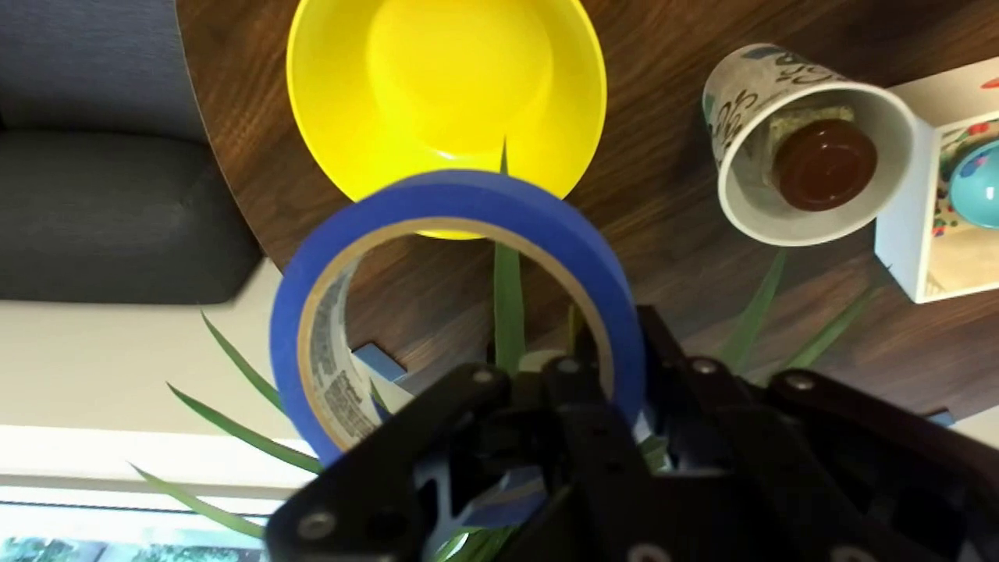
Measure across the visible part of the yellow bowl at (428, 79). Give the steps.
Physical size ≈ 17.4 cm
Edge pixels: (290, 100), (606, 100)
Size in pixels = 606 − 290 = 316 px
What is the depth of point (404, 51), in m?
0.360
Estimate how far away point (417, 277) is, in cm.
48.4
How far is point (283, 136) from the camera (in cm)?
40.4
